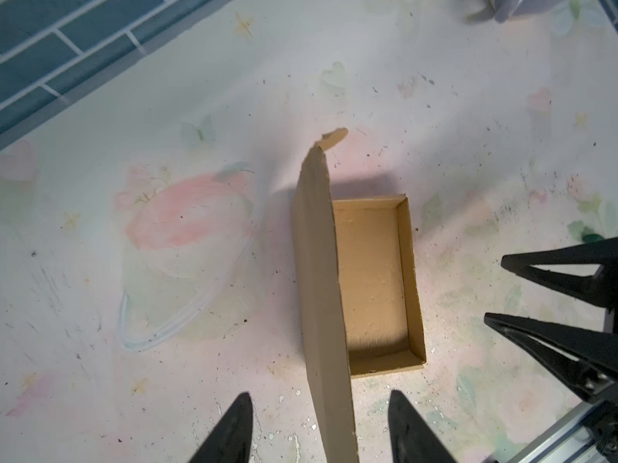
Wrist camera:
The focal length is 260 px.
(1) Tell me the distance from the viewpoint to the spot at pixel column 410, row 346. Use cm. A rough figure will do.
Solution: 34cm
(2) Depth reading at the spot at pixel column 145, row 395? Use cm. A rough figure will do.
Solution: 34cm
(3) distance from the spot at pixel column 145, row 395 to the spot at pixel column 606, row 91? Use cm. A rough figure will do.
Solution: 76cm
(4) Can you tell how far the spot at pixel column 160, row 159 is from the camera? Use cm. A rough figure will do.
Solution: 36cm
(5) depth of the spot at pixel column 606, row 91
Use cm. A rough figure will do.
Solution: 38cm
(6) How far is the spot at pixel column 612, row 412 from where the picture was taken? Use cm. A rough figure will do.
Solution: 33cm
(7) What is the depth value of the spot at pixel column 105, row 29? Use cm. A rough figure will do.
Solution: 36cm
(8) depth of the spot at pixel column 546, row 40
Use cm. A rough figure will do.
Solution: 39cm
